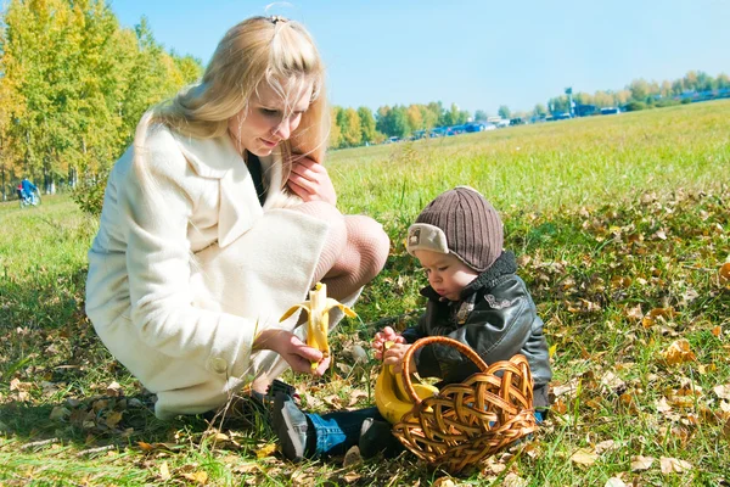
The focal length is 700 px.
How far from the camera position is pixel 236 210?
2688 millimetres

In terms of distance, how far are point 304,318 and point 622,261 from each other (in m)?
2.07

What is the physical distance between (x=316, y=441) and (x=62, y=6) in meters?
32.0

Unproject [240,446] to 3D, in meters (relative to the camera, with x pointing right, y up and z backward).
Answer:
(-0.47, -0.76, -2.63)

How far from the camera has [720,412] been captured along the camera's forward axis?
2.55 meters

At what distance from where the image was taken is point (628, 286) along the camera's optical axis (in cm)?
380

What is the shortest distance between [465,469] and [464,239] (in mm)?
808

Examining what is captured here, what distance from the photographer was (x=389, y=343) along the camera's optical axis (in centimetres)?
254

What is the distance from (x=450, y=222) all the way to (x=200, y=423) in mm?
1296

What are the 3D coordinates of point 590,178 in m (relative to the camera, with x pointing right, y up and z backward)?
(2.15, 0.62, -6.67)

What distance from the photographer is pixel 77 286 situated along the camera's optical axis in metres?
5.16

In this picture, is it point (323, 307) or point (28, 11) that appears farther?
point (28, 11)

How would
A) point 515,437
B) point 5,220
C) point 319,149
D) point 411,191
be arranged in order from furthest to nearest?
1. point 5,220
2. point 411,191
3. point 319,149
4. point 515,437

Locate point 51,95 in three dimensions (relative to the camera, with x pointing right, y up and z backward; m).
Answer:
(-12.79, 6.03, -28.59)

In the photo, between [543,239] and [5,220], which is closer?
[543,239]

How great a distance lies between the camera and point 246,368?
102 inches

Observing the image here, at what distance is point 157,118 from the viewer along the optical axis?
8.67 ft

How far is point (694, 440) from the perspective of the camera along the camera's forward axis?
2.39 meters

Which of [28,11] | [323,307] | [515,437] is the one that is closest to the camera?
[515,437]

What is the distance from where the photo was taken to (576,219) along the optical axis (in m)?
4.83

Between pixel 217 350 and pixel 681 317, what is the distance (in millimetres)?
2346

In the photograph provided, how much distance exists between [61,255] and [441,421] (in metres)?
5.66

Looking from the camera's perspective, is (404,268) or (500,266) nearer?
(500,266)
